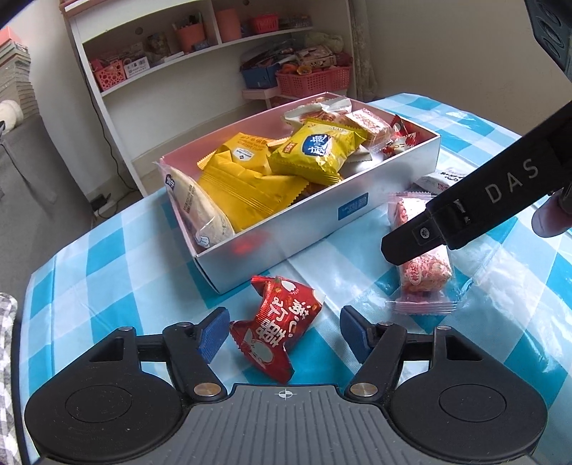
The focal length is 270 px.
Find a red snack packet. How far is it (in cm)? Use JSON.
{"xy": [290, 306], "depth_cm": 15.0}
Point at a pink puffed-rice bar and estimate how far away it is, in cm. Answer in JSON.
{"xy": [428, 272], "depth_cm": 15.2}
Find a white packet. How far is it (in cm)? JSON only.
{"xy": [209, 225], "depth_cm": 17.7}
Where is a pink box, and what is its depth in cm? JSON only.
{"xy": [259, 247], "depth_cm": 18.6}
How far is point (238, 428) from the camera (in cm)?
4.7
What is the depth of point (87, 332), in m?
0.183
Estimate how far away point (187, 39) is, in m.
0.746
